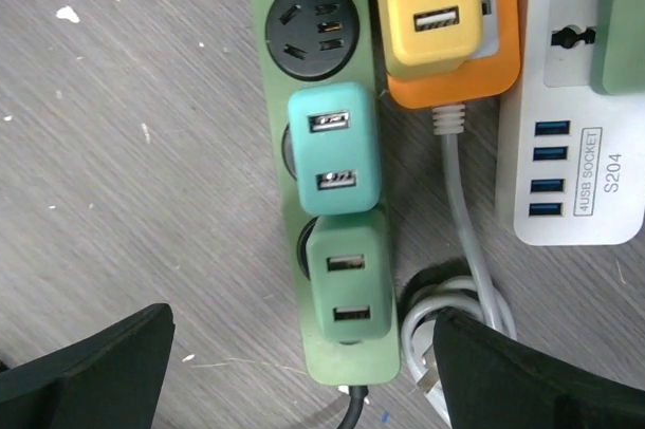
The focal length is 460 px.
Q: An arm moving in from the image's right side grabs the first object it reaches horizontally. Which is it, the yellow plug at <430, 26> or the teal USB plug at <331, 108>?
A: the yellow plug
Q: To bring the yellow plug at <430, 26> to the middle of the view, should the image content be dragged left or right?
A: left
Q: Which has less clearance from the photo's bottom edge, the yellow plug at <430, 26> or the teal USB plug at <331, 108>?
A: the teal USB plug
